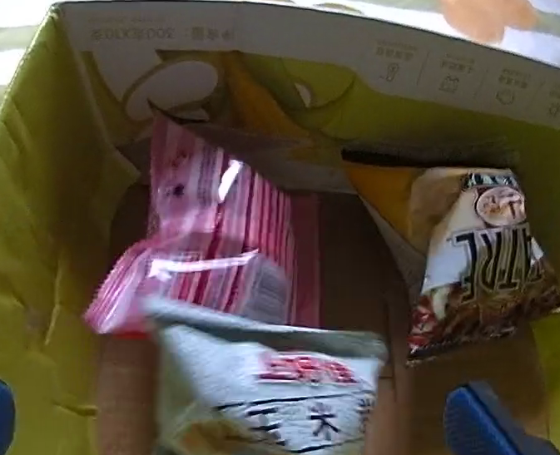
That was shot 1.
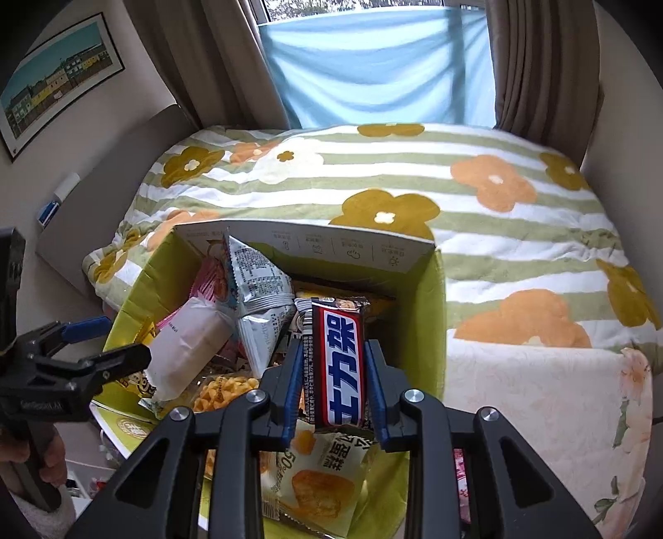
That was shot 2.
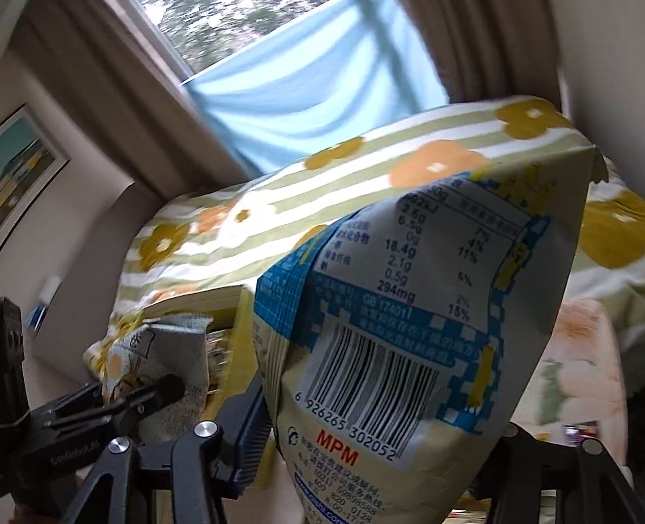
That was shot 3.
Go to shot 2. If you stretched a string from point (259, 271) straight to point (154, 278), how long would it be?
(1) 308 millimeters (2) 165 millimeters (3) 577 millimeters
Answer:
2
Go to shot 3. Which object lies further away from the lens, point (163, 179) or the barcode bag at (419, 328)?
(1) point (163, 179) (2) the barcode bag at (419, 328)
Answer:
1
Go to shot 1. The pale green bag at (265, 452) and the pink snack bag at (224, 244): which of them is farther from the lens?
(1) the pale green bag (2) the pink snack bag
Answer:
2
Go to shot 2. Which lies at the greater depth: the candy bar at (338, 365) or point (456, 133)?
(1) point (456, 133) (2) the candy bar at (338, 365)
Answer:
1
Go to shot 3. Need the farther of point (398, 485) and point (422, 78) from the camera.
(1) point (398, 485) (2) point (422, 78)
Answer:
2
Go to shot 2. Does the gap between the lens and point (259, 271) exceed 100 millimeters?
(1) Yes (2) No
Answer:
1
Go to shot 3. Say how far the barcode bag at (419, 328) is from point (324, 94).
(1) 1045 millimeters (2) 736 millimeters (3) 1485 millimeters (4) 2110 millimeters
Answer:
3
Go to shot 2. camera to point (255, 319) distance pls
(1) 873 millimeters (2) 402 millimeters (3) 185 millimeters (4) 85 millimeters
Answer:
3
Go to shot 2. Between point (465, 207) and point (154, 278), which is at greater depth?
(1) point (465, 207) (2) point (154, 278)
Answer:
1
